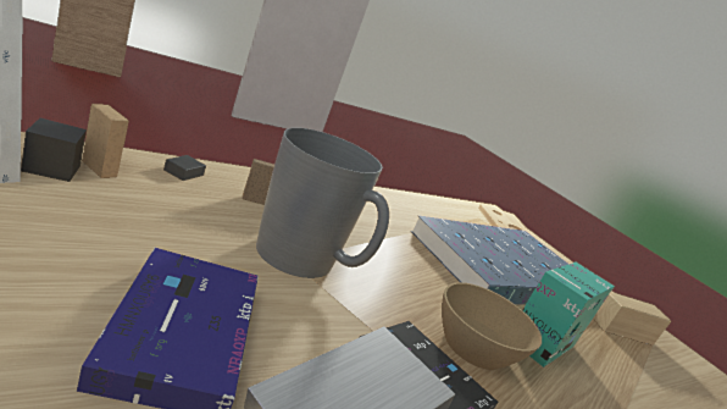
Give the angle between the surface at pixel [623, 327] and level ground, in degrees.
90
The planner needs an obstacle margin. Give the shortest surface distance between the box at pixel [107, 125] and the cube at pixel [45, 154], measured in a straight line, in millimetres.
5
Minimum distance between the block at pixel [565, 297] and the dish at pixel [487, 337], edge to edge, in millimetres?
9
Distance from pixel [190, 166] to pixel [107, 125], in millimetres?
94
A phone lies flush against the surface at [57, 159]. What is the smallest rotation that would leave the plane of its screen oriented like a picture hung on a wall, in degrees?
0
